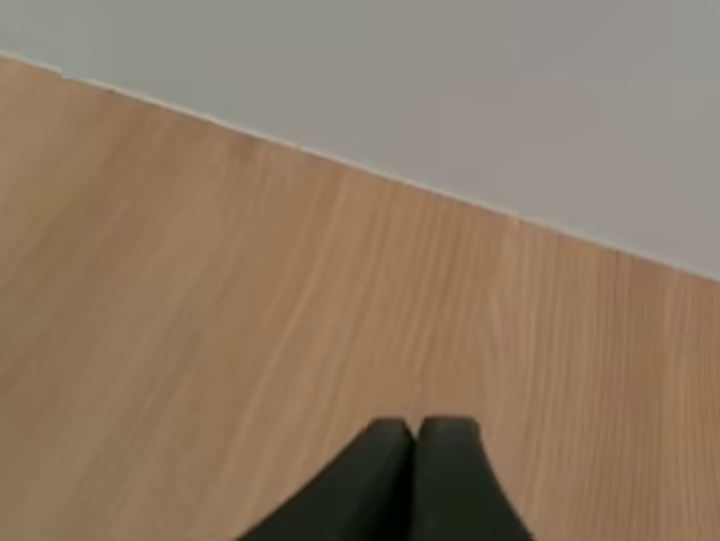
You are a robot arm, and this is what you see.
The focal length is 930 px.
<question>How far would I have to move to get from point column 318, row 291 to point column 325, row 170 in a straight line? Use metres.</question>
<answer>Somewhere around 0.078 m.</answer>
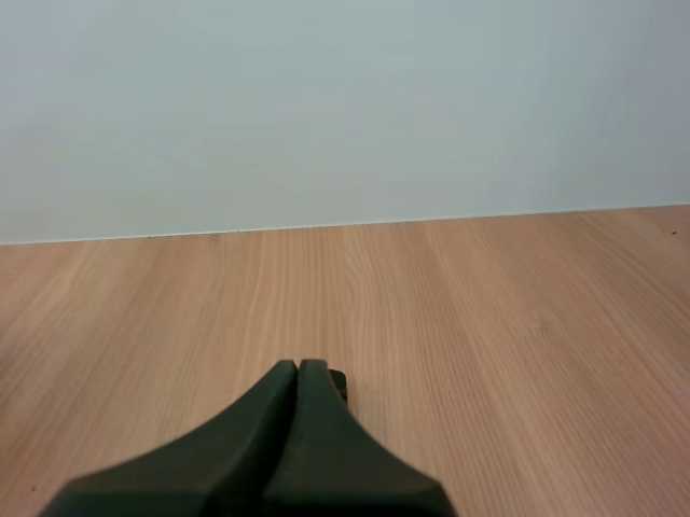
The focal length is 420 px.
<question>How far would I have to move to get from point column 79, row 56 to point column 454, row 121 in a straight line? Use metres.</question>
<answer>Somewhere around 0.320 m.</answer>
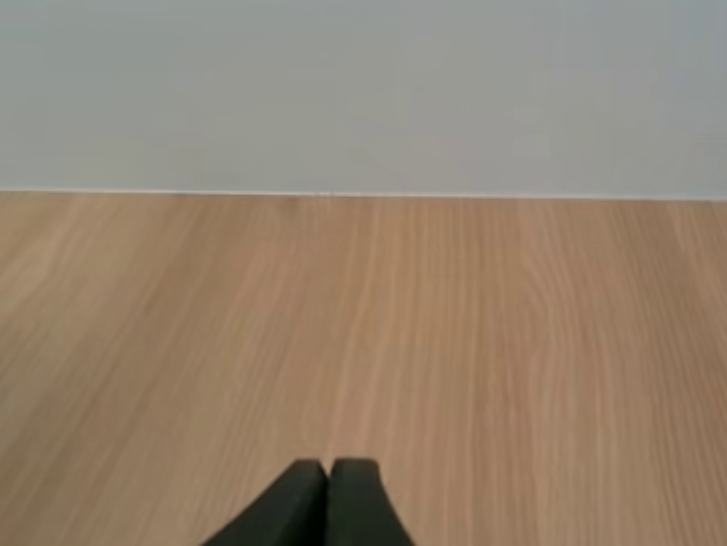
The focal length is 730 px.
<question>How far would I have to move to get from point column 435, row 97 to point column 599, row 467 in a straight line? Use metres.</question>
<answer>Somewhere around 0.215 m.</answer>
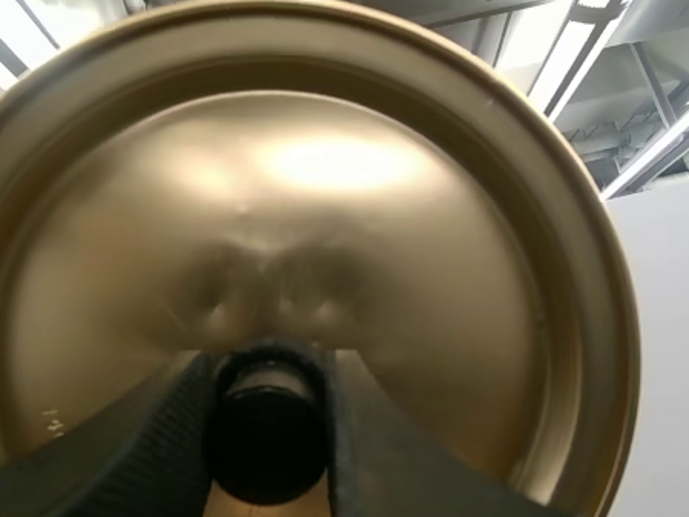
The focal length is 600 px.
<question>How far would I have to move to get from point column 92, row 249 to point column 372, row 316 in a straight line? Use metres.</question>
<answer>Somewhere around 0.073 m.</answer>
